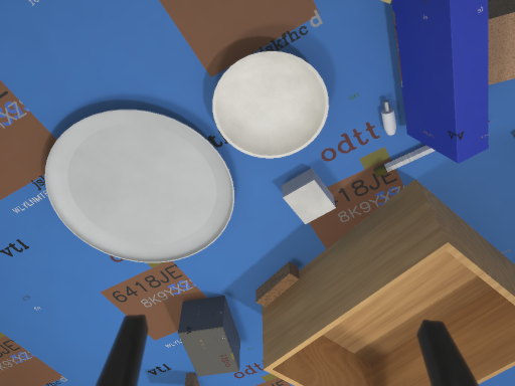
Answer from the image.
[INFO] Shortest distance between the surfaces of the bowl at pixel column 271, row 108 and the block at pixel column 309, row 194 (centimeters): 3.6 cm
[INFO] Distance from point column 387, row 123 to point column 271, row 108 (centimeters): 11.3 cm
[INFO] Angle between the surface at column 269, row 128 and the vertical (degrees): 83 degrees
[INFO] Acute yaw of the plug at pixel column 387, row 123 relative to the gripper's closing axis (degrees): 71 degrees
